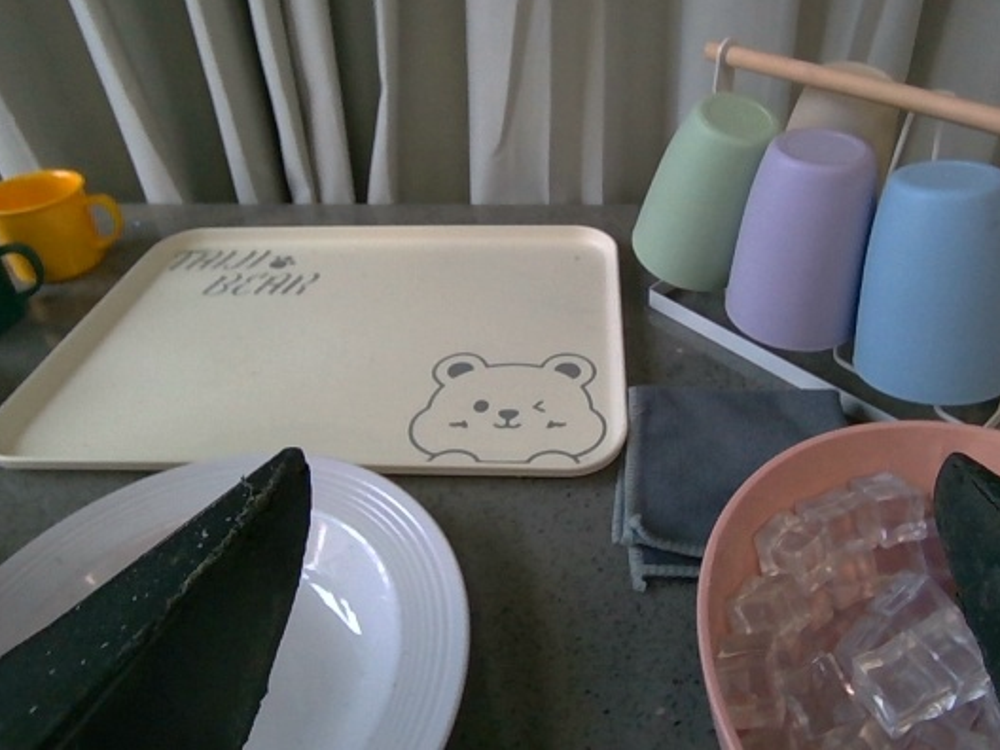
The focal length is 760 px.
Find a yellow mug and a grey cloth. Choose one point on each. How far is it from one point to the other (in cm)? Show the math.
Yellow mug: at (44, 211), depth ≈ 56.4 cm
Grey cloth: at (697, 438), depth ≈ 41.2 cm
Difference in the image plane ≈ 48.6 cm
Depth difference = 56.4 − 41.2 = 15.2 cm
Distance = √(difference in the image plane² + depth difference²) = √(48.6² + 15.2²) = 50.9 cm
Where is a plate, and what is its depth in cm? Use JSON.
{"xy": [368, 673], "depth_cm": 31.3}
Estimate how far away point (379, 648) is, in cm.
31.8
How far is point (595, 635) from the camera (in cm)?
33.3
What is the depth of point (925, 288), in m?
0.35
